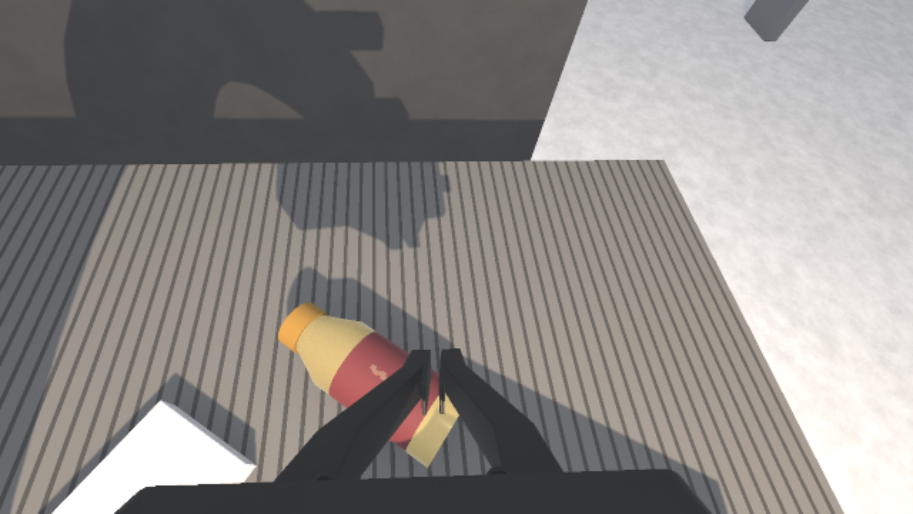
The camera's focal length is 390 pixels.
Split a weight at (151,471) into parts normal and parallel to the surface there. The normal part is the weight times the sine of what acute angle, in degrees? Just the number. 90
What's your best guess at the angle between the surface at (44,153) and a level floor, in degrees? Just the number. 90
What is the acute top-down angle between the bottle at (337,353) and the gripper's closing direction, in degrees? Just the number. 34
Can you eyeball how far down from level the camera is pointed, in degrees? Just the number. 59
